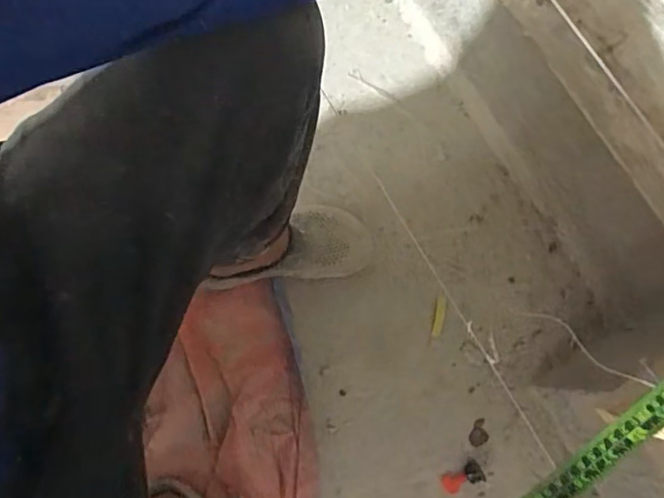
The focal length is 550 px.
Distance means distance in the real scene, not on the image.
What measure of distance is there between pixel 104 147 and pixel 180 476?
1.719 feet

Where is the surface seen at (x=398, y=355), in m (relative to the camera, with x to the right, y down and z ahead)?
(0.099, 0.158, 0.818)

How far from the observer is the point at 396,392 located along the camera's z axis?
79.8 centimetres

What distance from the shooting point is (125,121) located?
1.255 ft

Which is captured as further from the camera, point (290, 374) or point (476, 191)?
point (476, 191)

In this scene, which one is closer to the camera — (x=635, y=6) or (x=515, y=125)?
(x=635, y=6)

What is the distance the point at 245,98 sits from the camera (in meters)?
0.377

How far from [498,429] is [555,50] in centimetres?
50.9

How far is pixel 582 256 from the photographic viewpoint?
32.65 inches

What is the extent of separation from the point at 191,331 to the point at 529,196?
55.5cm

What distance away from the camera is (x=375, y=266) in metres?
0.848

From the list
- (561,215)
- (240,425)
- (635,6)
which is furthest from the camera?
(561,215)

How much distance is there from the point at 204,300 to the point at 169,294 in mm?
364

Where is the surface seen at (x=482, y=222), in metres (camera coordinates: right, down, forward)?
(0.235, -0.041, 0.863)

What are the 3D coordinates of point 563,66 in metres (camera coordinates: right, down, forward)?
(0.266, -0.210, 0.637)

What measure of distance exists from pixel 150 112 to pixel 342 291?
1.661ft

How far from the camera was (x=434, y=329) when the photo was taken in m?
0.833

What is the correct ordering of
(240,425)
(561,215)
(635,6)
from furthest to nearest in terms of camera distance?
(561,215), (240,425), (635,6)

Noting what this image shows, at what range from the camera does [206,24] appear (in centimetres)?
30.5

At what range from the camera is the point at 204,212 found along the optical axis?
41.0 centimetres

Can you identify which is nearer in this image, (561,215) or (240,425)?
(240,425)

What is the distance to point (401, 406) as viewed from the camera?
31.12 inches

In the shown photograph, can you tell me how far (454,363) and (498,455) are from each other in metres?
0.138
